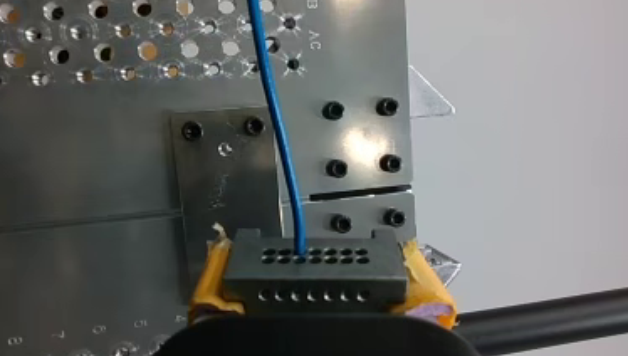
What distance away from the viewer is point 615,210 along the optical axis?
350 mm

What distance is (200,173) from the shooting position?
0.821 feet

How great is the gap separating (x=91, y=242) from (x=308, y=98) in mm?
130

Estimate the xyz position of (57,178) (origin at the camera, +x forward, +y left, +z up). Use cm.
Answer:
(24.2, 12.3, 0.0)

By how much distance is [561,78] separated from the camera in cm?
32.9

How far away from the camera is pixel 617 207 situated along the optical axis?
35.0cm

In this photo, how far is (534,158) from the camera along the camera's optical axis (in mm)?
333

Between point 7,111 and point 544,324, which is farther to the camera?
point 544,324

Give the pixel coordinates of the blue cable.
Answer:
(271, 99)

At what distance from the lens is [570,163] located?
338 millimetres

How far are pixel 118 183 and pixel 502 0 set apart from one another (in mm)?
248

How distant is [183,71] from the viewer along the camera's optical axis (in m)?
0.25

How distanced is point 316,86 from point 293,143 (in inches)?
1.25

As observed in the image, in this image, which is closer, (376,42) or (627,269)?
(376,42)

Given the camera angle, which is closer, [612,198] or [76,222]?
[76,222]

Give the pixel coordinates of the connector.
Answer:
[316,267]

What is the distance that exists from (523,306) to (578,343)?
4.2 centimetres

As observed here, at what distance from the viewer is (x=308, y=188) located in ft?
0.87

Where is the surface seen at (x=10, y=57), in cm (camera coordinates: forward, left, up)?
(23.4, 14.0, 5.6)
